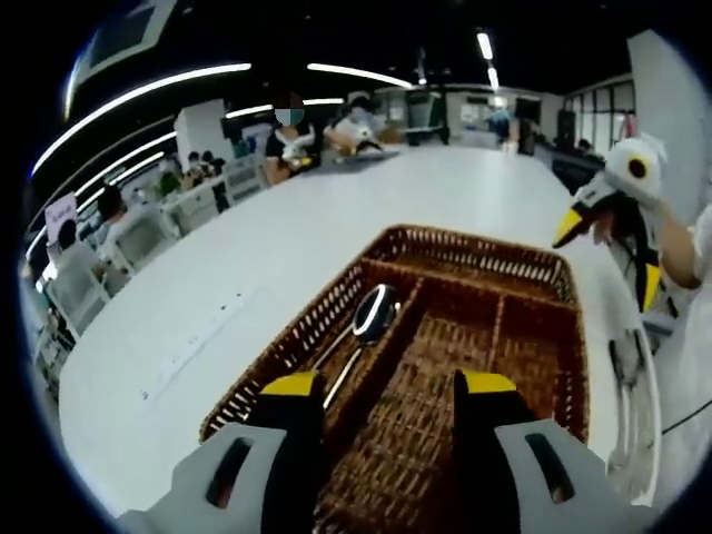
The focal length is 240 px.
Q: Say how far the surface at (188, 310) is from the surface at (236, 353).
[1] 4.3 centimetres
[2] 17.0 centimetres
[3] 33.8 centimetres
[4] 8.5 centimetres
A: 2
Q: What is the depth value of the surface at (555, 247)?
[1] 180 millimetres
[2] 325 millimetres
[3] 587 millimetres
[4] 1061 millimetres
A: 1
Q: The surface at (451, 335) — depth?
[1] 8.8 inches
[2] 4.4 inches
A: 1
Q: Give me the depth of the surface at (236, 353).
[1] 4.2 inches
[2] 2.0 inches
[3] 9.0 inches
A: 3
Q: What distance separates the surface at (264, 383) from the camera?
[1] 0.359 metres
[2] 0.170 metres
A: 2
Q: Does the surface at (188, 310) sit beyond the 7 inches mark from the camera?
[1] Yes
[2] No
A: 1
